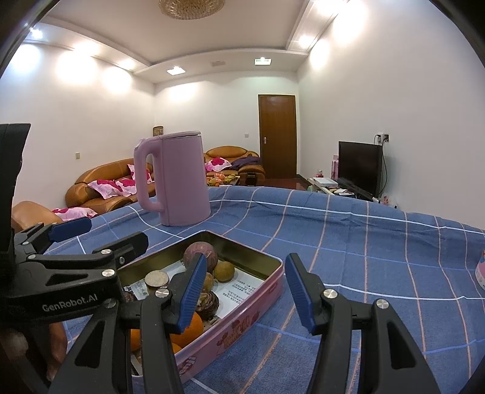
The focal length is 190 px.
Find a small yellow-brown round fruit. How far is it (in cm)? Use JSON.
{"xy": [224, 270], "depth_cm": 23.6}
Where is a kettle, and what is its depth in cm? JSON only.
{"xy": [182, 203], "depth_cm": 40.7}
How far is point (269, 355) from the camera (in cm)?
13.3
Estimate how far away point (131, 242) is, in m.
0.122
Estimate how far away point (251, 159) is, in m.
3.546
